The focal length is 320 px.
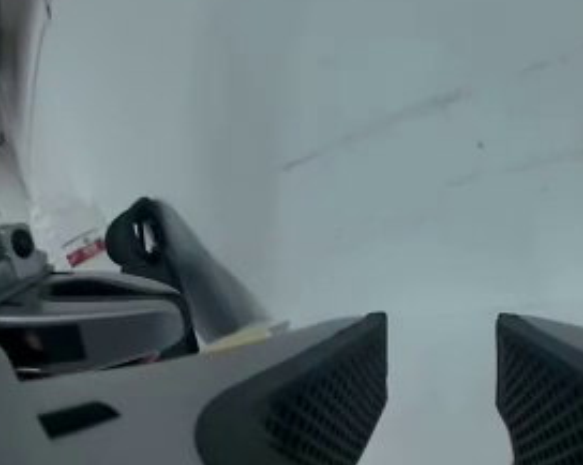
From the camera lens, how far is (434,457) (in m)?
0.332

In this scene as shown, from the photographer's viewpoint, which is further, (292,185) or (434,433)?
(292,185)

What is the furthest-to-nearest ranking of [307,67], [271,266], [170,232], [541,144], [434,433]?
[170,232]
[271,266]
[307,67]
[434,433]
[541,144]

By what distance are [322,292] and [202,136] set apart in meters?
0.397

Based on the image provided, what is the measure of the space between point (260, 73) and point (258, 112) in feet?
0.215

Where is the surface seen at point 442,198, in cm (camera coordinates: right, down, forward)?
(19.3, -4.1, 39.0)

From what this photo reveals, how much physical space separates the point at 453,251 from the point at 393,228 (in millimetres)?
96

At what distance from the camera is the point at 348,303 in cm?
62.1

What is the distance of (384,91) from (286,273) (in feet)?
1.438

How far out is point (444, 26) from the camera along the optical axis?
288mm

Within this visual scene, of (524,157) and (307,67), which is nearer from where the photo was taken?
(524,157)

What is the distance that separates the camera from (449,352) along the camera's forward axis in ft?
1.402

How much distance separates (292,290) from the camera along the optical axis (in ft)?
2.367

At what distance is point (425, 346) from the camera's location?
1.538ft

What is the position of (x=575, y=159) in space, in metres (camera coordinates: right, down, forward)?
(0.300, -0.072, 0.251)

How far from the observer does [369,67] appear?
0.376 meters

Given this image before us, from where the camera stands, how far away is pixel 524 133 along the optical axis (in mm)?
280

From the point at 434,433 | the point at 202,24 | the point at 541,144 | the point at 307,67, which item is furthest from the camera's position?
the point at 202,24

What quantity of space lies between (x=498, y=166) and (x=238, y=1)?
483 millimetres

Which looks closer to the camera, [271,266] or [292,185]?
[292,185]

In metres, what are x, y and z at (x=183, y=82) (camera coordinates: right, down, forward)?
(-0.241, -0.295, 0.671)

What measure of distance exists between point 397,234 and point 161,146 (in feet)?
2.123

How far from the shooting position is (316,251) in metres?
0.610
